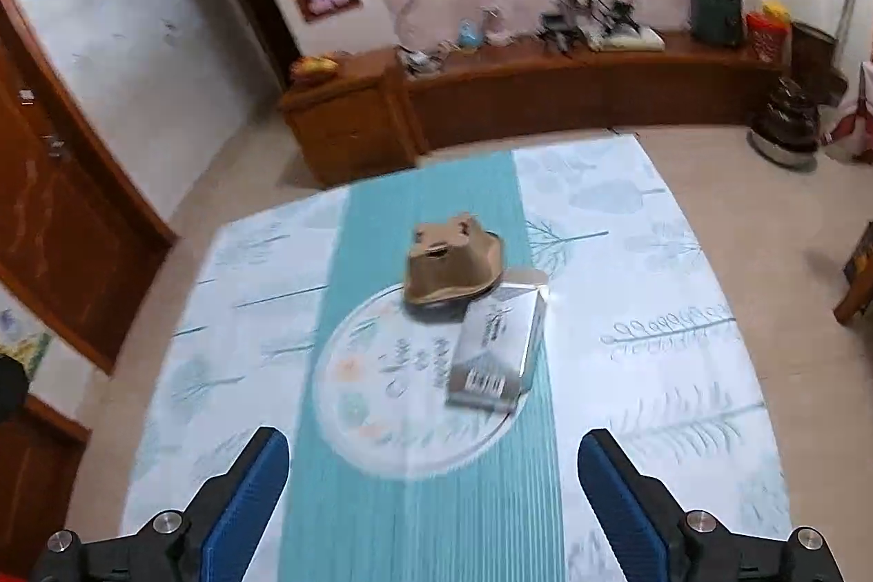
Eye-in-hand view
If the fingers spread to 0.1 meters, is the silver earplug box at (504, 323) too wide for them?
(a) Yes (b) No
(b) No
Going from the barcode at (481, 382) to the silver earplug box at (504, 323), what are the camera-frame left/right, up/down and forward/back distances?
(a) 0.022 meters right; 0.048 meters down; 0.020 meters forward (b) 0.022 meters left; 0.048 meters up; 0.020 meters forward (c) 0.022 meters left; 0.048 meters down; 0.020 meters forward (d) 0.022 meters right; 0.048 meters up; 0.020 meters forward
(d) 0.022 meters right; 0.048 meters up; 0.020 meters forward
